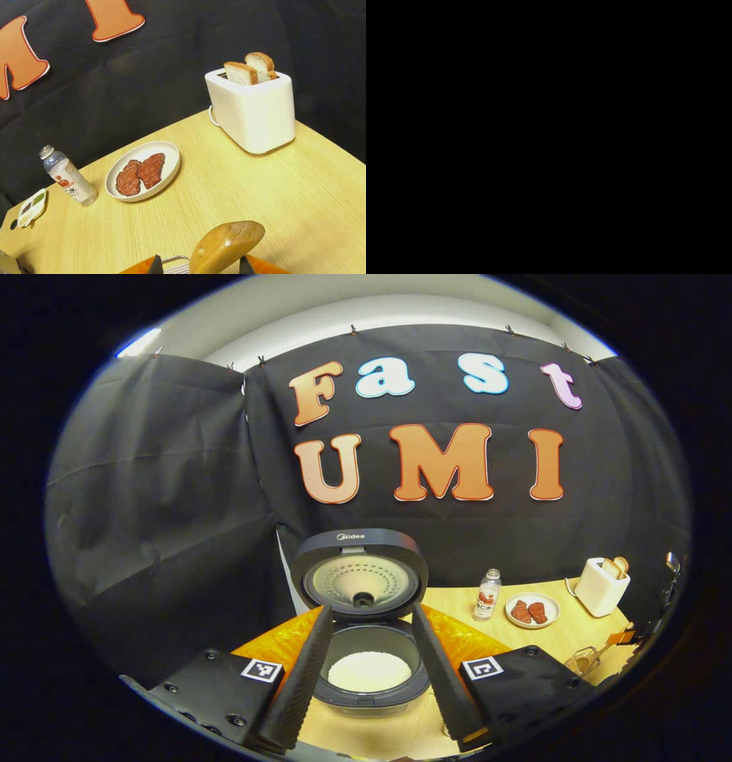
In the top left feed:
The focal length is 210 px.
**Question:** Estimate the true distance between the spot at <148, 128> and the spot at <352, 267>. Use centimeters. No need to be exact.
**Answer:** 70 cm

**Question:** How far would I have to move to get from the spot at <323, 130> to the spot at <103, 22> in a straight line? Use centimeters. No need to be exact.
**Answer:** 88 cm

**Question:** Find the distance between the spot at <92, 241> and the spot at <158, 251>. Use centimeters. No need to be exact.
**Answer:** 17 cm

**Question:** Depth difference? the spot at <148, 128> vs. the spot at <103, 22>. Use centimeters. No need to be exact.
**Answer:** 21 cm

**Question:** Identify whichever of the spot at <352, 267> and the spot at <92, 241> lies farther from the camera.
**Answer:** The spot at <92, 241>

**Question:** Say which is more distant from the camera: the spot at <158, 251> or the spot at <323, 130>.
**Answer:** The spot at <323, 130>

